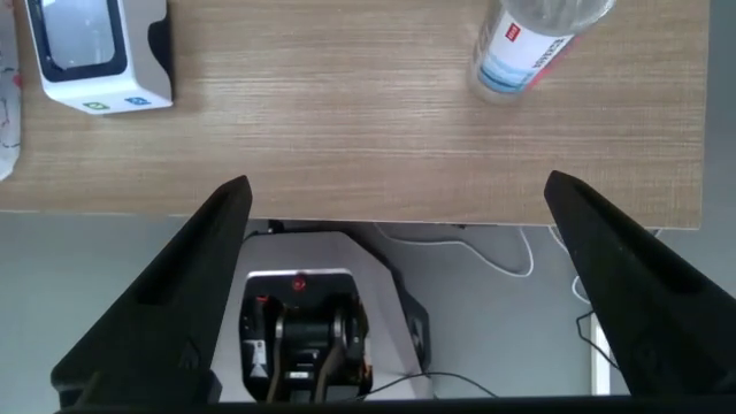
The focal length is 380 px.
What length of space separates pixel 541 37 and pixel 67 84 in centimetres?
38.1

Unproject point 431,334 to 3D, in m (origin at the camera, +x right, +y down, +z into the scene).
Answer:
(0.173, 0.348, 1.034)

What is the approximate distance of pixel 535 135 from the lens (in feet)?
1.084

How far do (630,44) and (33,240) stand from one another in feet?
5.216

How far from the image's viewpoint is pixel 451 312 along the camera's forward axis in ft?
3.374

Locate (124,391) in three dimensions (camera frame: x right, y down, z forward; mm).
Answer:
(-39, 30, 61)

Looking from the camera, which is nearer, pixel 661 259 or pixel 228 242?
pixel 661 259

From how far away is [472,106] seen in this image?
33.8 cm

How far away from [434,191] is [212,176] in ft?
0.702

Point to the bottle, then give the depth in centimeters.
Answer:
[529,46], 20.4 centimeters

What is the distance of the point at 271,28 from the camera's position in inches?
14.27

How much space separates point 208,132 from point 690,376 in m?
0.384

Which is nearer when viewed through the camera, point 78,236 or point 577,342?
point 577,342

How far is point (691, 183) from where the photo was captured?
1.030ft

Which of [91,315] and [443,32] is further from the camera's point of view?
[91,315]

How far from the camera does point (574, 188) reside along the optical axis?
0.105 metres

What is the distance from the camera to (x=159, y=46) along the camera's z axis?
352 millimetres

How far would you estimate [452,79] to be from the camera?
0.340 meters
